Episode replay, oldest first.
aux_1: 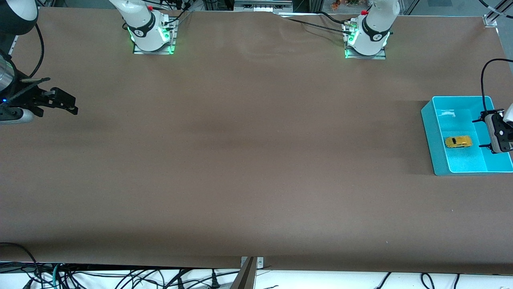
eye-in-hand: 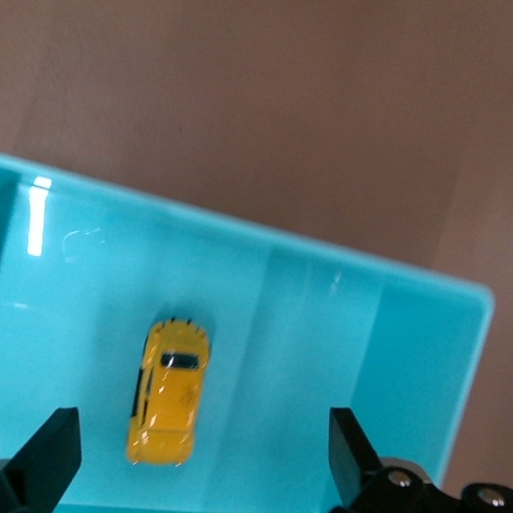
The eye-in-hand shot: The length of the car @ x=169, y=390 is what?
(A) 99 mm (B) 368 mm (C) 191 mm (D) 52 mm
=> (A)
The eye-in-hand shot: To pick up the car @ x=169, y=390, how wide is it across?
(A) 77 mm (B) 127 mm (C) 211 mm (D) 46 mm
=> (D)
